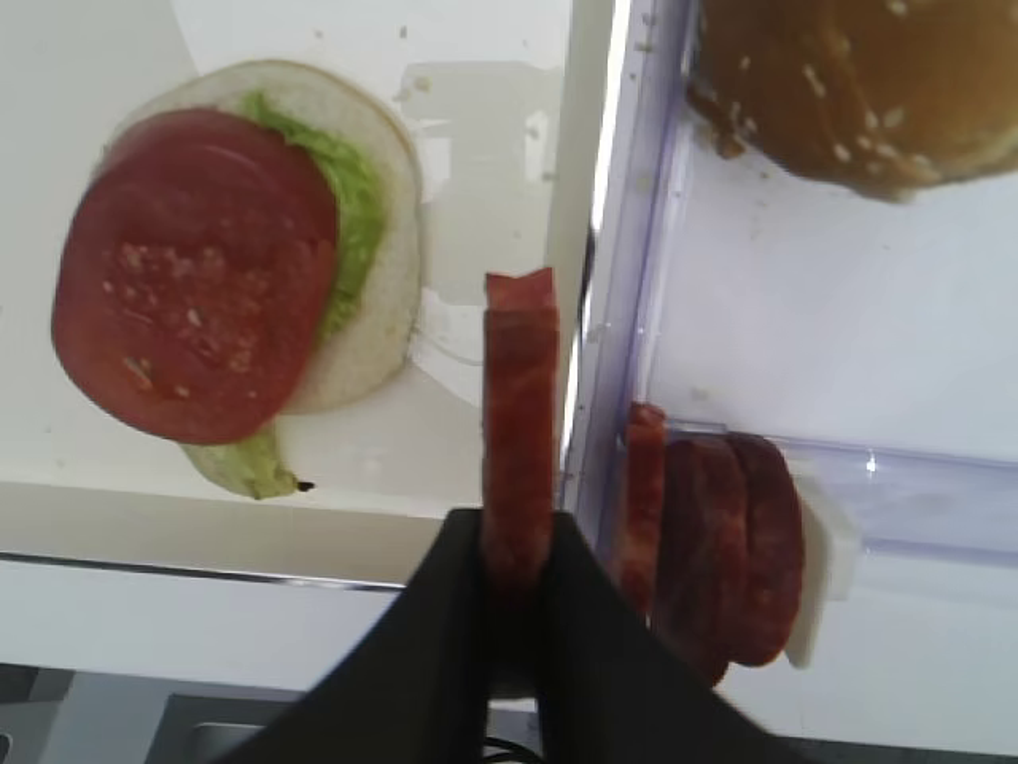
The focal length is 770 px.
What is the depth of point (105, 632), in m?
0.254
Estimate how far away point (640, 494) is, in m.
0.176
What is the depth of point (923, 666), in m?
0.264
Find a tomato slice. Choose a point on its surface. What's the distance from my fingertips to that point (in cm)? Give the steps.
Where the fingertips would meet: at (512, 572), depth ≈ 11.9 cm
Tomato slice: at (199, 263), depth ≈ 18.6 cm
Forward = object depth − fingertip depth = 18.6 − 11.9 = 6.7 cm
Right of the fingertips ≈ -7.5 cm
Down from the fingertips ≈ -5.5 cm
Straight-line distance = √(forward² + right² + down²) = √(6.7² + (-7.5)² + (-5.5)²) = 11.5 cm
